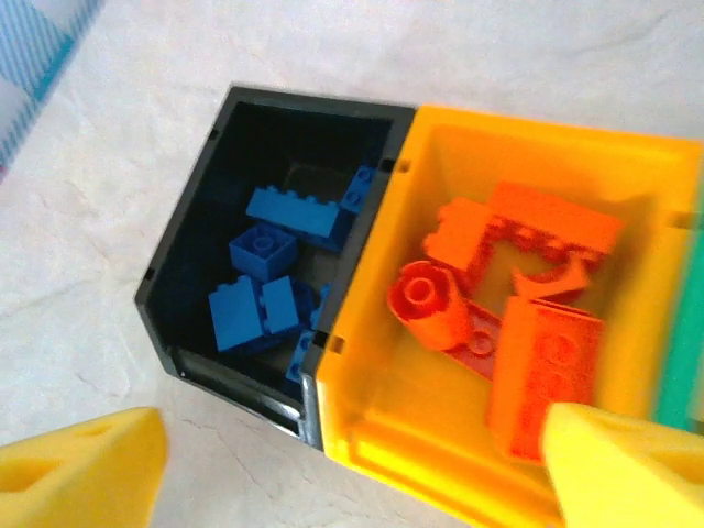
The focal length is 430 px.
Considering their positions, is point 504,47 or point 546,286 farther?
point 504,47

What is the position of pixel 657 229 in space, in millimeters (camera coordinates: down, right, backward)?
(-14, 120, -166)

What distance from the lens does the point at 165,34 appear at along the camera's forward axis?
1.399 ft

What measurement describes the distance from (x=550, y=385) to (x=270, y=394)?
0.139 meters

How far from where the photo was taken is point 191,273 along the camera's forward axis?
261mm

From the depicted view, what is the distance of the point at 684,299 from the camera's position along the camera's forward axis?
0.503 ft

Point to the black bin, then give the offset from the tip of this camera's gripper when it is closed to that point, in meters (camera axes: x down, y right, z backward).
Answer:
[176,292], offset (-0.019, -0.102, -0.161)

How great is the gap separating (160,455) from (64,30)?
23.98 inches

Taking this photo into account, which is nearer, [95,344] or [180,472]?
[180,472]

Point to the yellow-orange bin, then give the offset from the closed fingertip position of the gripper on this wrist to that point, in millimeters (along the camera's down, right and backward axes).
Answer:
(369,363), offset (14, 10, -124)

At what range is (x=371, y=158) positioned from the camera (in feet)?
0.877

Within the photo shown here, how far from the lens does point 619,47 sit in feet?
0.883

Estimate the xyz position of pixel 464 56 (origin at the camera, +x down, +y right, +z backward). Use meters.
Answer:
(-0.148, 0.084, -0.305)

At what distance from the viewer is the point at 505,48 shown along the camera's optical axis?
0.970 ft

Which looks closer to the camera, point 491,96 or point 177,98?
point 491,96

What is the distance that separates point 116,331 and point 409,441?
24.9cm

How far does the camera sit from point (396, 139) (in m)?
0.212

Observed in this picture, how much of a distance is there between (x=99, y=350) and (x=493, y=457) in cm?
29.7

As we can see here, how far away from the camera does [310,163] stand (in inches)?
12.22
